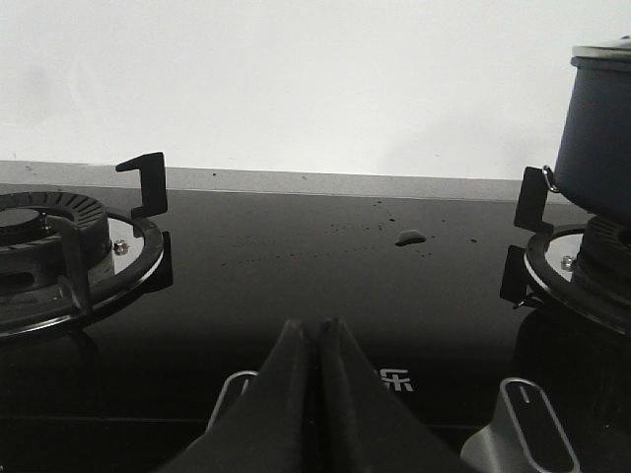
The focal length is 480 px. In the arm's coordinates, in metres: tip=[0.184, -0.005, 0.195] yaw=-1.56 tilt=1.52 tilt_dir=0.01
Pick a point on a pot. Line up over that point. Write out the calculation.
Pot: pixel (596, 133)
Going straight down, the gripper lands: below the picture
Offset right in the picture ≈ 0.161 m
Offset up in the picture ≈ 0.177 m
Picture right, in the arm's axes = (cos(yaw), sin(yaw)) = (cos(-1.56), sin(-1.56)) = (0.011, -1.000)
Picture up, in the arm's axes = (-sin(yaw), cos(yaw)) = (1.000, 0.011)
Move = offset right · picture right + offset up · picture up = 0.161 · (0.011, -1.000) + 0.177 · (1.000, 0.011) = (0.179, -0.159) m
Target = tip + move = (0.184, -0.005) + (0.179, -0.159) = (0.363, -0.164) m
Distance to move = √(0.179² + (-0.159)²) = 0.239 m
Lined up to begin with (within 0.02 m)? 0.239 ≥ 0.02, so no
